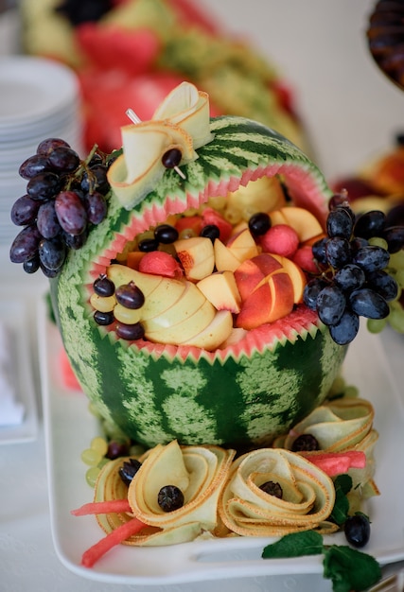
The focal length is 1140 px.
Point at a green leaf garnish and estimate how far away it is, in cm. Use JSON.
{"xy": [294, 546], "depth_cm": 90.7}
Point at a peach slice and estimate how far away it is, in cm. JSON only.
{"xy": [268, 302], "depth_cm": 94.8}
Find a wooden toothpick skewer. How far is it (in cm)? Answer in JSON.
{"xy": [139, 120], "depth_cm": 91.4}
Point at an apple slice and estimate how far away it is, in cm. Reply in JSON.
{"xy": [213, 332], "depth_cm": 93.6}
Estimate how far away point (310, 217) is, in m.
1.02
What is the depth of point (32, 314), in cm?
122.6
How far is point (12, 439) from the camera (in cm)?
104.5
